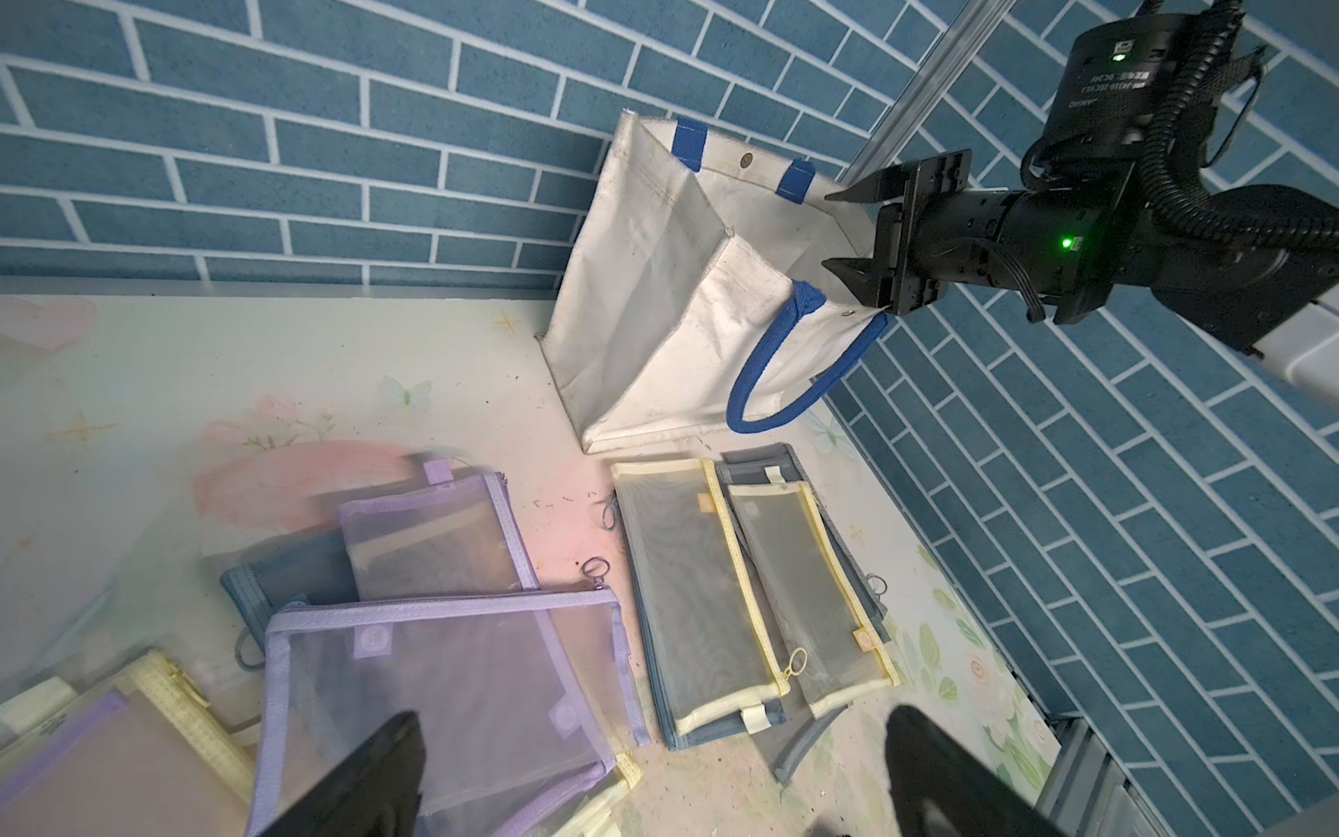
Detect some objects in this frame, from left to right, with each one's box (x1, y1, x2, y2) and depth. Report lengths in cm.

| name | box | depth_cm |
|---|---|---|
| purple mesh zipper pouch | [248, 589, 649, 837] | 32.1 |
| purple mesh zipper pouch | [340, 460, 538, 601] | 36.9 |

